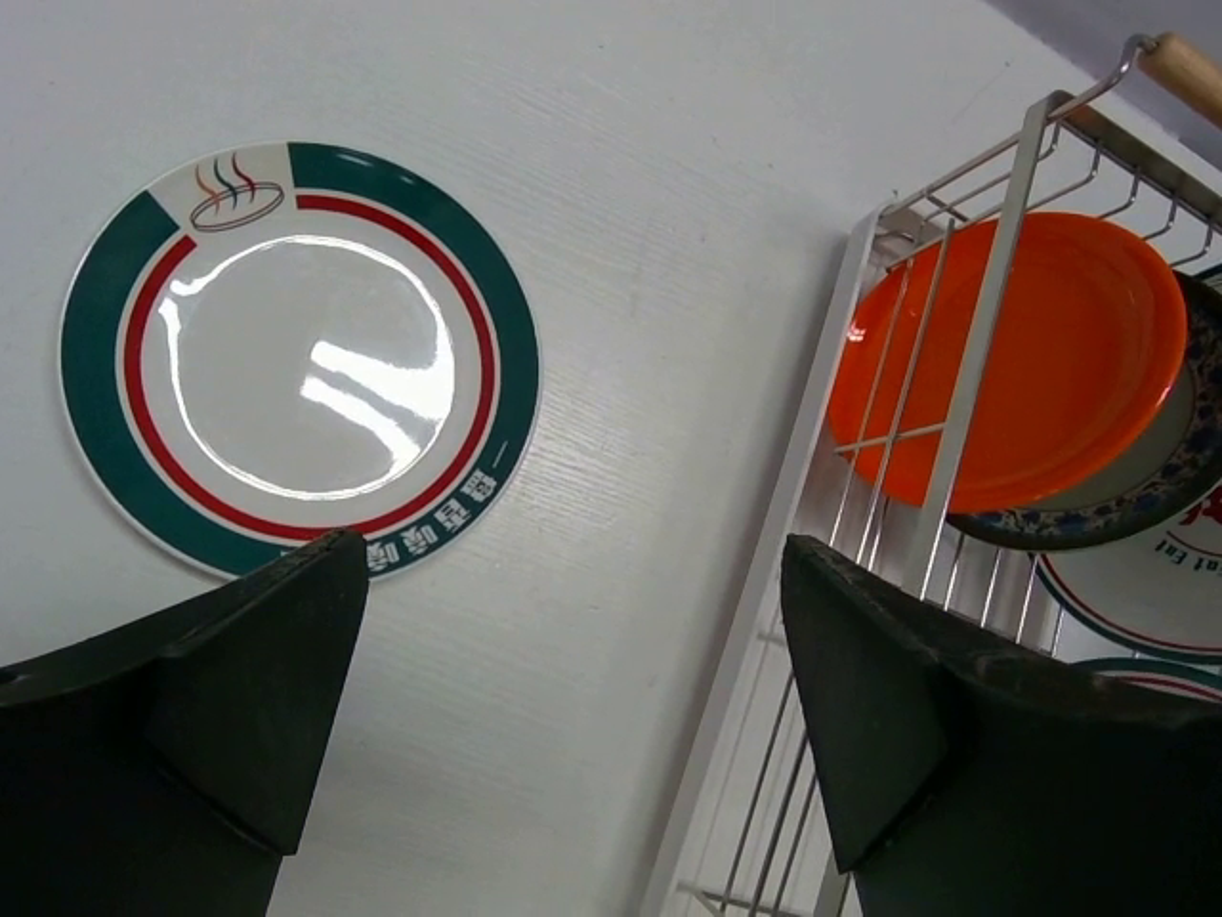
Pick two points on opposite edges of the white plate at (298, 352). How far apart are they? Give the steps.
Actual size ≈ 20.3 cm
Edges: (62, 359), (537, 359)
Apparent size = 537 - 62 = 475 px
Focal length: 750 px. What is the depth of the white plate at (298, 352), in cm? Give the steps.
Distance = focal length × actual size / apparent size = 750 × 20.3 / 475 = 32.1 cm
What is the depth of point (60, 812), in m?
0.066
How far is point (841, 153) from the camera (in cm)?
45.2
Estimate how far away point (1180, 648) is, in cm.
31.5
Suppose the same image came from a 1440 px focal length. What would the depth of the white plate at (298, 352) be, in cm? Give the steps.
Distance = focal length × actual size / apparent size = 1440 × 20.3 / 475 = 61.5 cm
